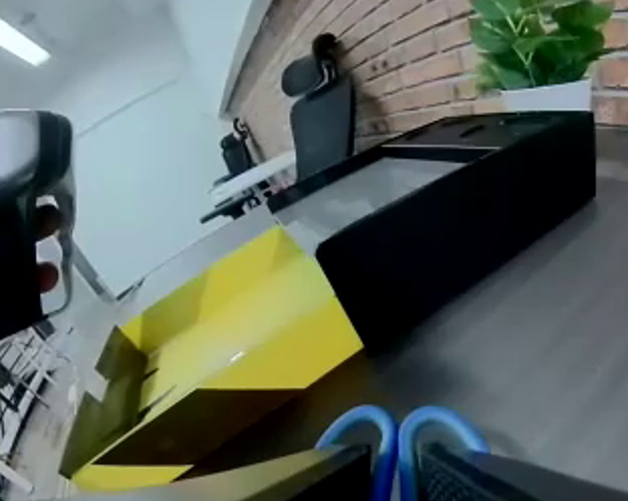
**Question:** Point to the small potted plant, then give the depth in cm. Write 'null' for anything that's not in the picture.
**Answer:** (538,43), 21cm

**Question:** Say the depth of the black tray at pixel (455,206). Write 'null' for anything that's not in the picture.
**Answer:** The black tray at pixel (455,206) sits about 16cm away.

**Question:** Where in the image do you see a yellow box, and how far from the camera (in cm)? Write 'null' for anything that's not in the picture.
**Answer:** (224,339), 26cm

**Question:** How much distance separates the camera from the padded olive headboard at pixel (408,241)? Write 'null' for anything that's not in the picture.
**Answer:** null

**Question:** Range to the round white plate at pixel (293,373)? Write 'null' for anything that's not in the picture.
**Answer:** null

